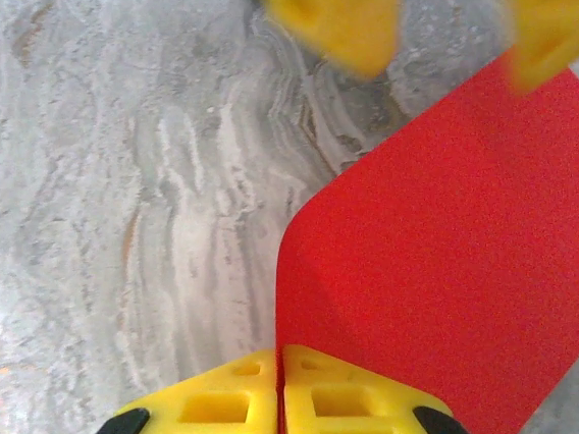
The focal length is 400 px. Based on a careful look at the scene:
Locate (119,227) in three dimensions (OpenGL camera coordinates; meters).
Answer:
(-0.058, -0.004, -0.134)

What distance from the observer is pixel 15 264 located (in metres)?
0.125

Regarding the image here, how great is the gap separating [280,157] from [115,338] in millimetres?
85

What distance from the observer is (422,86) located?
0.175 meters

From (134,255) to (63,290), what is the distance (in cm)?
2.4

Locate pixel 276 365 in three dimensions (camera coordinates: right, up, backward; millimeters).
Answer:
(-3, -30, -80)

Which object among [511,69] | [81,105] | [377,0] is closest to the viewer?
[377,0]

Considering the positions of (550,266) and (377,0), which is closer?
(377,0)

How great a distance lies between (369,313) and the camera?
13.2cm

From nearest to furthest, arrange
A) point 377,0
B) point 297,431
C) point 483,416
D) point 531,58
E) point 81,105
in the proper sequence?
point 297,431 → point 531,58 → point 377,0 → point 483,416 → point 81,105

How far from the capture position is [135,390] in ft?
0.388

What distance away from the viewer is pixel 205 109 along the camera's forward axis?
15.5 cm

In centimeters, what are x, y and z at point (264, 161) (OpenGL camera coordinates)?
(-1.0, 2.1, -15.1)

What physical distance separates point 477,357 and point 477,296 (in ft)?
0.065

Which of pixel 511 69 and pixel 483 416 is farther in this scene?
pixel 511 69

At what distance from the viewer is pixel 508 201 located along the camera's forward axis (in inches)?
5.89

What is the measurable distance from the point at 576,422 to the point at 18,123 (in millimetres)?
221

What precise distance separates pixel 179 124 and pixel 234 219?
4.4 cm

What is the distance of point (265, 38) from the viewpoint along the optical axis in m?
0.171

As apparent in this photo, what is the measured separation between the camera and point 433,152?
0.152 m

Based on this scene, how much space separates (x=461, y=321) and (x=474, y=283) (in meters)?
0.014

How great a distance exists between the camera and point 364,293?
5.27 inches
